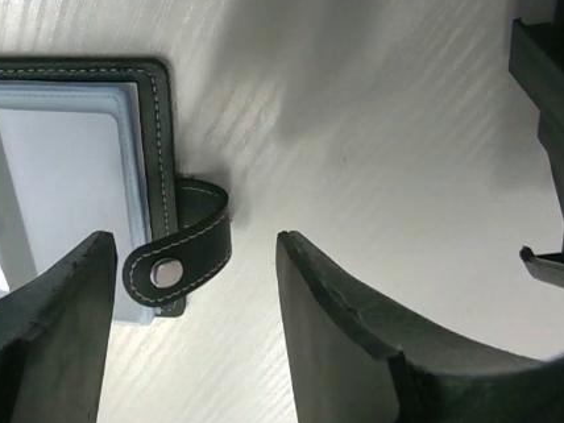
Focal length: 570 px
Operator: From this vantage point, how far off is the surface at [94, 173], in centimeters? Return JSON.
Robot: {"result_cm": 16.5}
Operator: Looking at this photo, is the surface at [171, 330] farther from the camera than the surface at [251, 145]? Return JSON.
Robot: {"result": true}
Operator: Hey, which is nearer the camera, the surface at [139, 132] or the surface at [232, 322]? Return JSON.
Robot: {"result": "surface at [139, 132]"}
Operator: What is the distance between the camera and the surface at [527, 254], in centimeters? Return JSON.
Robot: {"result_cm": 16.5}
